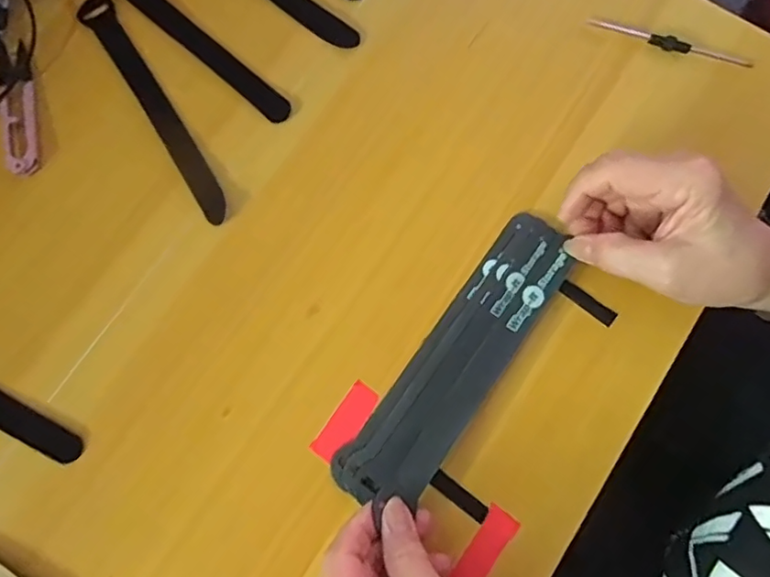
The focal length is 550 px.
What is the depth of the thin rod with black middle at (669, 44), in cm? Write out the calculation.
Edge pixels: (587, 23), (753, 64)
Real span ~ 11.5 cm
Apparent span = sqrt((753 - 587)**2 + (64 - 23)**2) = 171 px
Distance from the camera = focal length * real span / apparent span = 550 * 11.5 / 171 = 37.0 cm
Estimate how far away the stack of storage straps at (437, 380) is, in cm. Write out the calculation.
Edge pixels: (561, 232), (360, 502)
Real span ~ 20.2 cm
Apparent span = sqrt((561 - 360)**2 + (502 - 232)**2) = 337 px
Distance from the camera = focal length * real span / apparent span = 550 * 20.2 / 337 = 33.0 cm
